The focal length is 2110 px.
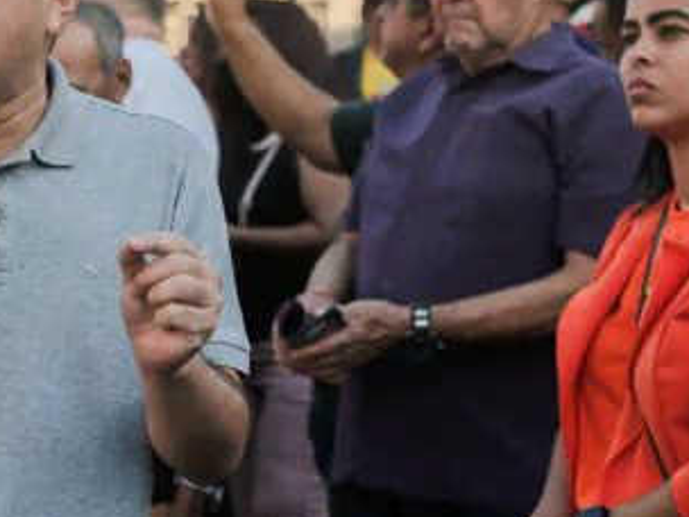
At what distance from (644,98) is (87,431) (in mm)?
1391

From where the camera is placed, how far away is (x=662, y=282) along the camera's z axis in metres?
3.49

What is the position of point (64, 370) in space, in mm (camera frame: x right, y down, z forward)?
(-338, 136, 2544)

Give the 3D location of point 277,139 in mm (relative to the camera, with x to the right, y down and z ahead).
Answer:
(-208, -370, 6580)

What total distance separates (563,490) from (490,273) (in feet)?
2.96

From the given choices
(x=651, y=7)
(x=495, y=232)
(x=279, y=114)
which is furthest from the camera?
(x=279, y=114)

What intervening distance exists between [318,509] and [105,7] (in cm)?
209

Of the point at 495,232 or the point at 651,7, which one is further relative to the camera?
the point at 495,232

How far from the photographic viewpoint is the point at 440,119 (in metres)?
4.71

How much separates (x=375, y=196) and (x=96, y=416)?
232 cm

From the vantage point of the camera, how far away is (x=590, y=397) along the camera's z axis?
3.66 metres

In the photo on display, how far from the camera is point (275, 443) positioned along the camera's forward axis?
674 centimetres

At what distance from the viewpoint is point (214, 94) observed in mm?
6741

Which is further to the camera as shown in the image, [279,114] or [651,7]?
[279,114]

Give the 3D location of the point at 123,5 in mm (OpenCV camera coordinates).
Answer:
(-646, -743, 6158)

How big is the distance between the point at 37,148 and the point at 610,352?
4.31ft

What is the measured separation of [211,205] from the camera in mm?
2772

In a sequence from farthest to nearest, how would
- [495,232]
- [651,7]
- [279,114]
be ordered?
[279,114]
[495,232]
[651,7]

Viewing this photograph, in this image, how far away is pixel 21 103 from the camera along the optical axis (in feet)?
8.69

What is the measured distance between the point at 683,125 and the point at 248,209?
3.06 metres

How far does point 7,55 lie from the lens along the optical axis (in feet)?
8.52

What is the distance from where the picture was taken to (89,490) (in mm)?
2565
